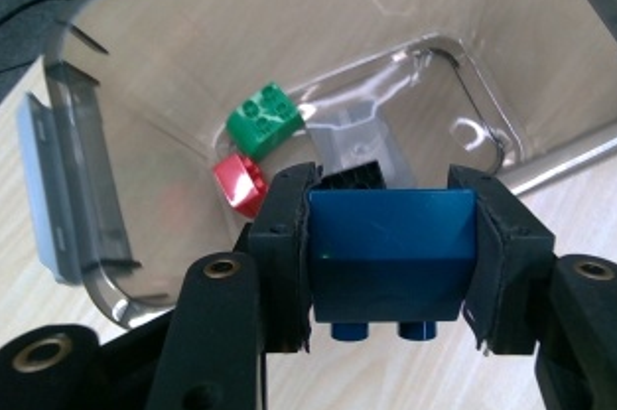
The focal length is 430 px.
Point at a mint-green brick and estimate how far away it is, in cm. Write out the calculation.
Location: (265, 121)
Edge pixels: (237, 143), (289, 101)
Span in pixels = √((289 - 237)² + (143 - 101)²) = 67 px
Real span ≈ 4.5 cm
Distance from the camera = focal length × real span / span in pixels = 430 × 4.5 / 67 = 28.9 cm
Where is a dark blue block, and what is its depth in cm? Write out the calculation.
Location: (391, 237)
Edge pixels: (391, 190), (391, 320)
Span in pixels = 320 - 190 = 130 px
Real span ≈ 2.9 cm
Distance from the camera = focal length × real span / span in pixels = 430 × 2.9 / 130 = 9.6 cm
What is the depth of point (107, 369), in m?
0.061
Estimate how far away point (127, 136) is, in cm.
21.4
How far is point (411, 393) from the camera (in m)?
0.249
